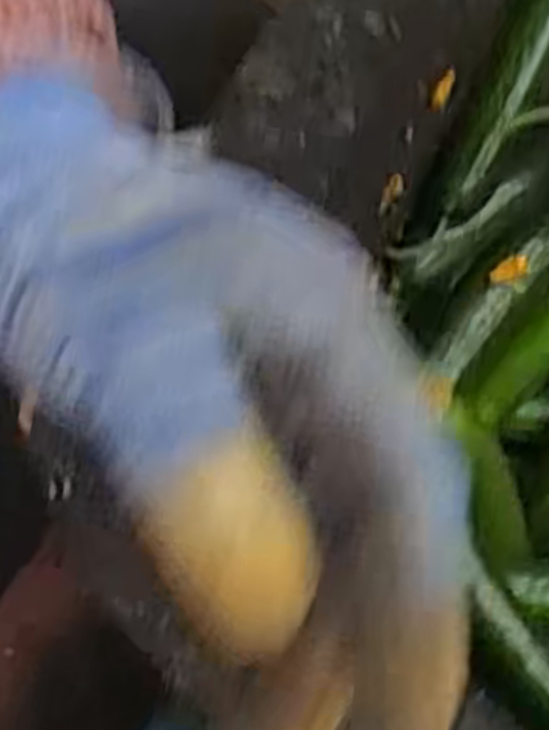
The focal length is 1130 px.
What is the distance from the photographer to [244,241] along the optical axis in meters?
0.206

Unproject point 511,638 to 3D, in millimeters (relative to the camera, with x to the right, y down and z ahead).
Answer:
(101, 117, 509)

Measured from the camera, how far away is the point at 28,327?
0.663ft

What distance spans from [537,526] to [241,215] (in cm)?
47.0

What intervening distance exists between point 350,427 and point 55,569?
0.621m

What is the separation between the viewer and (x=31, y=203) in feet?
0.675

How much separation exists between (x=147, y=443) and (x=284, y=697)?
0.053 metres

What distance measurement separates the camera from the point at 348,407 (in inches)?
7.88

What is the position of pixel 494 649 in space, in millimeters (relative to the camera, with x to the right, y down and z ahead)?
(94, 121, 509)

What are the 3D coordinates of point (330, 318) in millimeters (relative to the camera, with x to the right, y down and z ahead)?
(10, -9, 205)

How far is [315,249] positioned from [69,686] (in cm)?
63.8

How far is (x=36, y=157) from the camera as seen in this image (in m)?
0.213

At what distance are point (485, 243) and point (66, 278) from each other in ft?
1.558

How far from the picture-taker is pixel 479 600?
1.685 feet

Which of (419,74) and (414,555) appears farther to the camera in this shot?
(419,74)

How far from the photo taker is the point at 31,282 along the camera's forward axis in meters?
0.200

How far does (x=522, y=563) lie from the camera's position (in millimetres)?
603

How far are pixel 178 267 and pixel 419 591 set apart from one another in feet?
0.221

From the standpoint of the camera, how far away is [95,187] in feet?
0.685

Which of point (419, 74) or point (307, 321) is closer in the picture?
point (307, 321)
